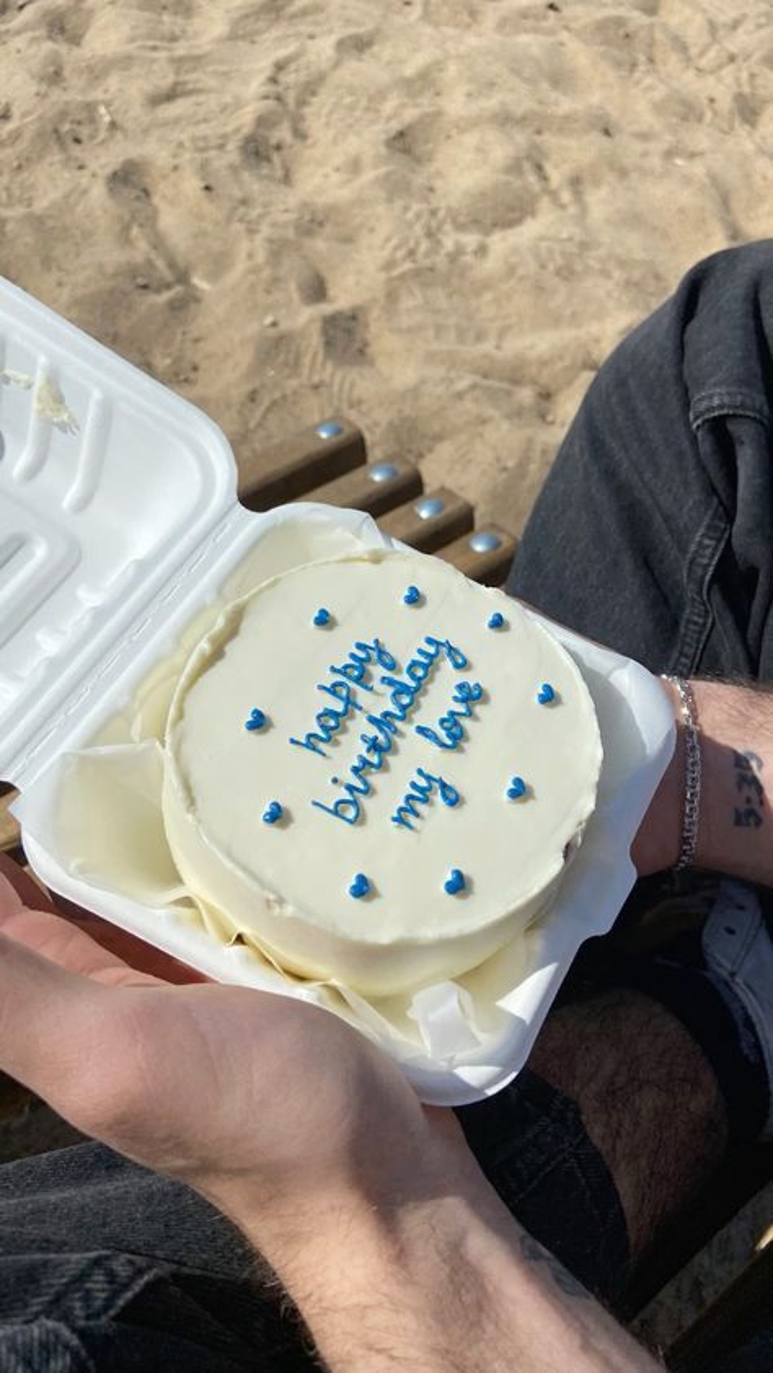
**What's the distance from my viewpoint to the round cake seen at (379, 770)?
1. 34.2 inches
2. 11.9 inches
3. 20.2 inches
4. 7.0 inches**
3. 20.2 inches

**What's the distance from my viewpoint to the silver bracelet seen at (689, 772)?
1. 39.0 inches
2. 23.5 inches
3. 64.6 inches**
2. 23.5 inches

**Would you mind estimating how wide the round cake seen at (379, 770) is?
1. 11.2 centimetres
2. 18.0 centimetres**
1. 11.2 centimetres

